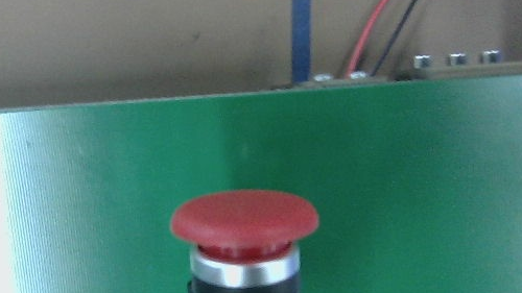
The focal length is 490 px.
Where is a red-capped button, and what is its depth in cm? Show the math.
Pixel: (240, 224)
Edges: (171, 226), (316, 226)
Span in the image = 316 - 171 = 145 px
Physical span ~ 4.4 cm
Depth = focal length * physical span / span in the image = 490 * 4.4 / 145 = 14.9 cm
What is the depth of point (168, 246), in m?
0.195
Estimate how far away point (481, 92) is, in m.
0.184
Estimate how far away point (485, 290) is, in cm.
19.8
